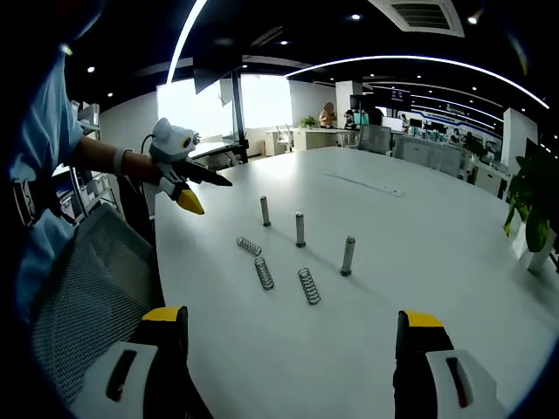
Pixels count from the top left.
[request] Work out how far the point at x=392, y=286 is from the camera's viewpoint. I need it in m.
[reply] about 0.21 m
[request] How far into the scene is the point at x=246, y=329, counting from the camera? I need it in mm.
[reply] about 180 mm
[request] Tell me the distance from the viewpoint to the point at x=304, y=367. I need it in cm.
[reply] about 14 cm
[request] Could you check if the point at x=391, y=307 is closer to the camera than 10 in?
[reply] yes
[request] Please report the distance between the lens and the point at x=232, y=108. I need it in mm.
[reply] about 842 mm
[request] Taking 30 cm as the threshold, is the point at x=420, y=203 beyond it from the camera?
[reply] yes
